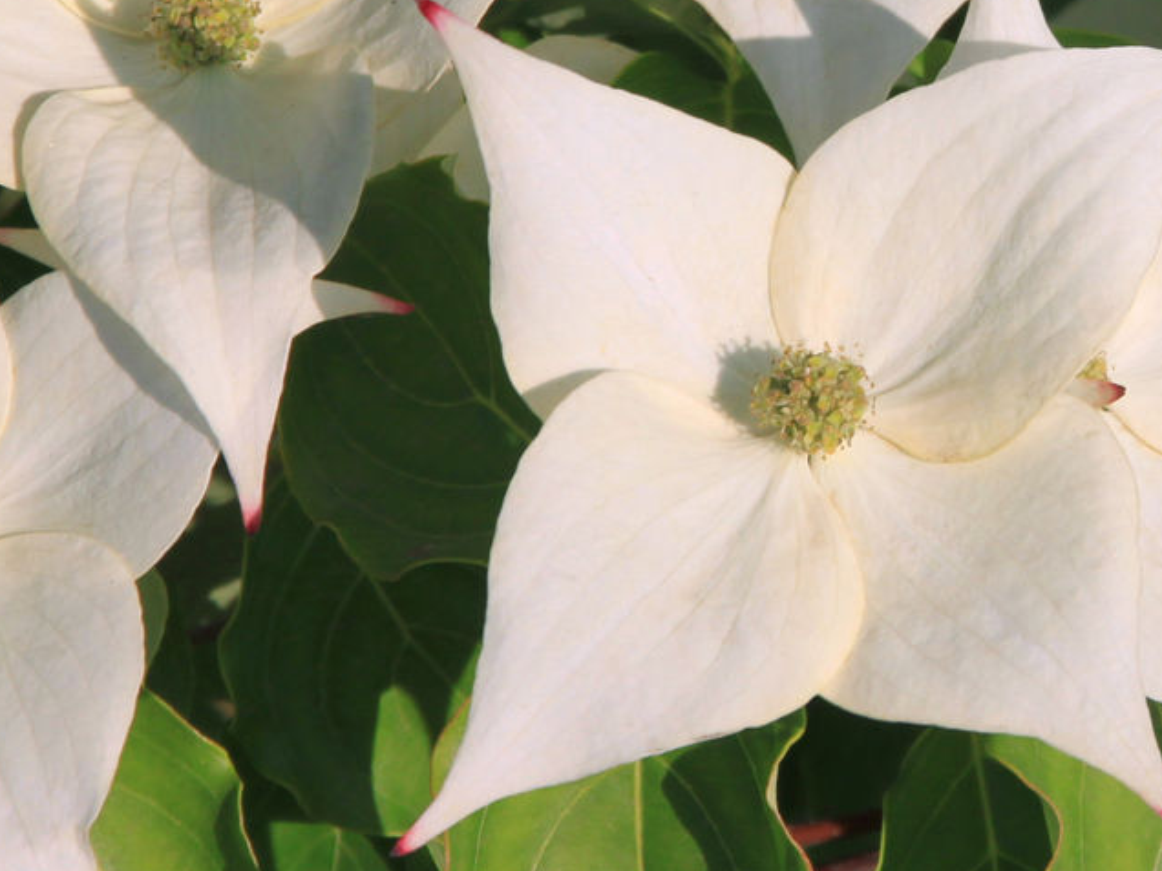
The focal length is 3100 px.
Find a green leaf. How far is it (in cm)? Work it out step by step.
Pixel: (406, 388)
Edge pixels: (395, 576), (421, 165)
Apparent size = √((421 - 395)² + (576 - 165)²) = 412 px
True size ≈ 3.6 cm
Depth = focal length · true size / apparent size = 3100 · 3.6 / 412 = 27.1 cm
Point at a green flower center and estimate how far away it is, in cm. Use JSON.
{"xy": [810, 402], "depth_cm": 25.4}
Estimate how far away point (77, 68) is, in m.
0.271
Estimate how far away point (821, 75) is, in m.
0.266
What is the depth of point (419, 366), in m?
0.276
